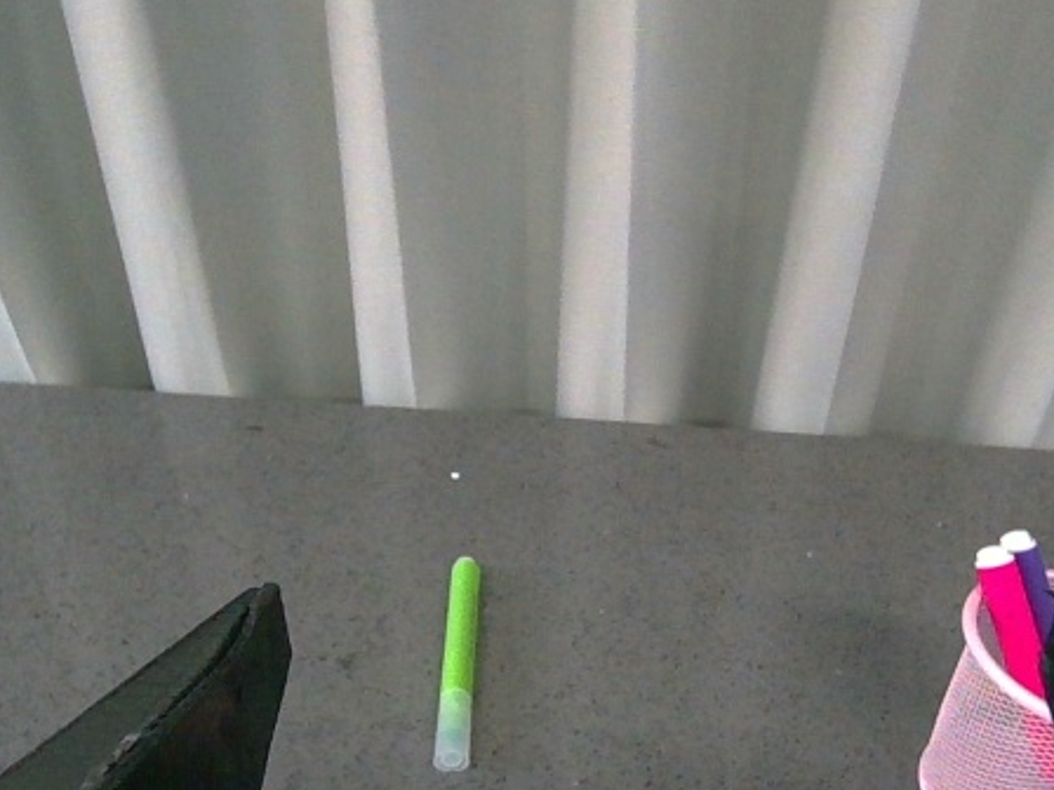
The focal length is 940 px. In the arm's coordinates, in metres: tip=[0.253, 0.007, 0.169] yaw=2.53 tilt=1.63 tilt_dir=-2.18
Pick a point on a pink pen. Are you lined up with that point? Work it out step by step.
Pink pen: at (1008, 614)
Going straight down, the gripper lands: below the picture
Gap right in the picture ≈ 0.170 m
Gap up in the picture ≈ 0.218 m
Picture right, in the arm's axes = (cos(yaw), sin(yaw)) = (cos(2.53), sin(2.53)) = (-0.819, 0.574)
Picture up, in the arm's axes = (-sin(yaw), cos(yaw)) = (-0.574, -0.819)
Move = gap right × picture right + gap up × picture up = 0.170 × (-0.819, 0.574) + 0.218 × (-0.574, -0.819) = (-0.264, -0.081) m
New position = tip + move = (0.253, 0.007) + (-0.264, -0.081) = (-0.011, -0.074) m
Distance to move = √((-0.264)² + (-0.081)²) = 0.276 m
Lined up (within 0.02 m)? 0.276 ≥ 0.02, so no
